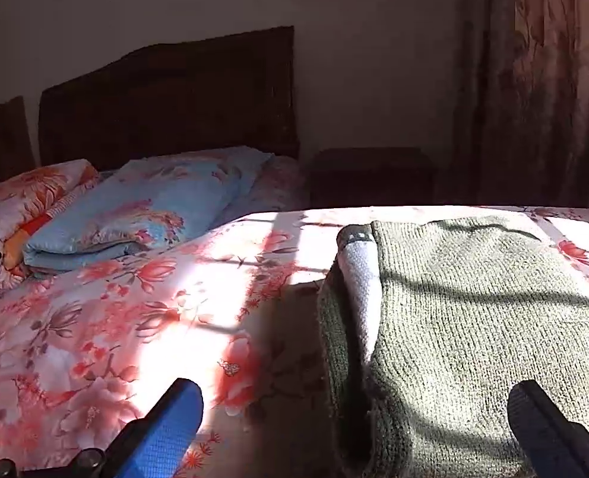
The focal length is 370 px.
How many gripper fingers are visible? Two.
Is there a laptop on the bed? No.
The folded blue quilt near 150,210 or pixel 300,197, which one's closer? The folded blue quilt near 150,210.
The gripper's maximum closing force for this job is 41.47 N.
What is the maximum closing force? The maximum closing force is 41.47 N.
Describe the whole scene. A sunlit bed with a pink and white floral cover holds a folded green knit garment near the gripper. Folded floral bedding in blue and red lies farther back on the left, with a dark headboard behind it. A curtain hangs in the shadows on the right.
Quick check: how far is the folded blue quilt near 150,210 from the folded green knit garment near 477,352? ~78.7 cm.
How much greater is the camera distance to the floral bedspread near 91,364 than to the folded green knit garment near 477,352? ~10.0 cm.
